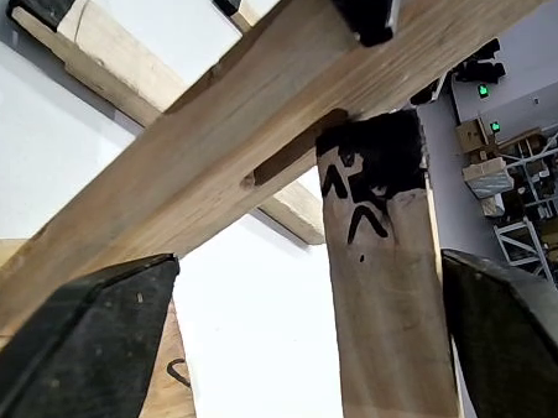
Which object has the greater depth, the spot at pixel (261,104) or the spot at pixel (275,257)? the spot at pixel (275,257)
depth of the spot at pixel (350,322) 0.086 m
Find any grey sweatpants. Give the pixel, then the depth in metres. can't see any grey sweatpants
